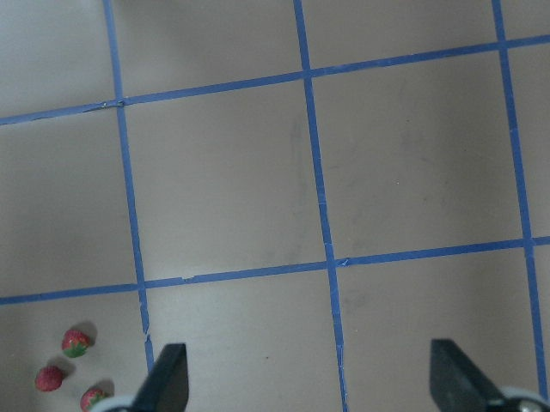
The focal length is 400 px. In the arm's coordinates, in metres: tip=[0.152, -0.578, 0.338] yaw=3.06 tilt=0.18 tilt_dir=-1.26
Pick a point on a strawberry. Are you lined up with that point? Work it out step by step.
Strawberry: at (75, 343)
Spot straight below the gripper: (308, 268)
Error right in the picture ≈ -0.295 m
Error up in the picture ≈ -0.087 m
Picture right, in the arm's axes = (cos(yaw), sin(yaw)) = (cos(3.06), sin(3.06)) = (-0.997, 0.082)
Picture up, in the arm's axes = (-sin(yaw), cos(yaw)) = (-0.082, -0.997)
Move = error right · picture right + error up · picture up = -0.295 · (-0.997, 0.082) + (-0.087) · (-0.082, -0.997) = (0.301, 0.063) m
New position = tip + move = (0.152, -0.578) + (0.301, 0.063) = (0.453, -0.515) m
Length of the move = √(0.301² + 0.063²) = 0.308 m
Lined up (within 0.02 m)? 0.308 ≥ 0.02, so no
